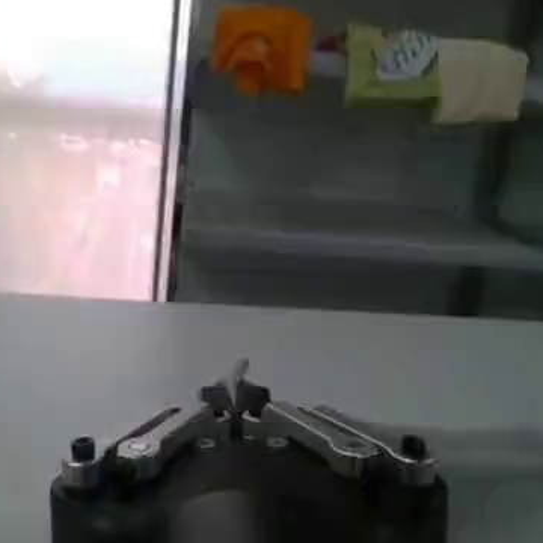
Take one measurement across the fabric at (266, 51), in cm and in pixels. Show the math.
True size: about 17.3 cm
Edges: (215, 46), (306, 55)
Size in the image = sqrt((306 - 215)^2 + (55 - 46)^2) = 91 px
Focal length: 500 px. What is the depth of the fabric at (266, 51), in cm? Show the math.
Distance from the camera = focal length * true size / size in the image = 500 * 17.3 / 91 = 95.1 cm
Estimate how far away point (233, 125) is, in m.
1.325
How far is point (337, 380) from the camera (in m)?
0.393
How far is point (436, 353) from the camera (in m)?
0.455
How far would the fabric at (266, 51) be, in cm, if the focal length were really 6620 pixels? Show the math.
Distance from the camera = focal length * true size / size in the image = 6620 * 17.3 / 91 = 1258.5 cm
